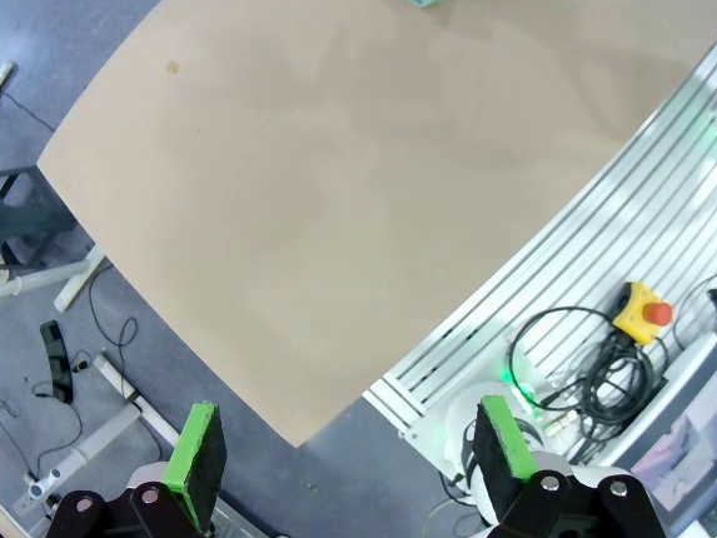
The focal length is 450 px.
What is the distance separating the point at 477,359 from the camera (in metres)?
0.713

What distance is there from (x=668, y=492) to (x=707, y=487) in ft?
0.373

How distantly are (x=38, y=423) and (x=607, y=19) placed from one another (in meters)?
2.413

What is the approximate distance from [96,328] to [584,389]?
165.7 cm

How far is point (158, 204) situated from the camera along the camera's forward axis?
570mm

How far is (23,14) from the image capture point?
1.392m

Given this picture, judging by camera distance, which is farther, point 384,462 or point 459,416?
point 384,462

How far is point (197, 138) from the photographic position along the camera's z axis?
0.555m

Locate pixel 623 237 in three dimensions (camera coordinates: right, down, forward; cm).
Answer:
(44.4, -5.7, 67.0)

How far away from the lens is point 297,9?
524 mm

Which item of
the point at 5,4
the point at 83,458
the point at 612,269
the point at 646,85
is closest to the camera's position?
the point at 646,85

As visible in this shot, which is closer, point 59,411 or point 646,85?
point 646,85

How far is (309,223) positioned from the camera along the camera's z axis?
1.840 feet

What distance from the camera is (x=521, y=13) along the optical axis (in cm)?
50.6

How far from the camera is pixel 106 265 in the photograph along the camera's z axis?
1526 millimetres

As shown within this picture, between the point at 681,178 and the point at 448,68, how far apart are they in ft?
1.578

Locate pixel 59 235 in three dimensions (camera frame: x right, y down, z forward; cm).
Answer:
(-118.0, -14.2, 152.4)

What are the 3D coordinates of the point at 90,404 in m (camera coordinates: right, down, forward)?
(-1.120, 0.560, 1.611)

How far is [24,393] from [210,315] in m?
1.777

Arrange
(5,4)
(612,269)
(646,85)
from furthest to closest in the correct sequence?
(5,4) > (612,269) > (646,85)

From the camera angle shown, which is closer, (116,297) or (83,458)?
(83,458)

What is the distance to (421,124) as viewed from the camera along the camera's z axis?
536 millimetres

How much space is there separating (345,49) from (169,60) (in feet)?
0.797
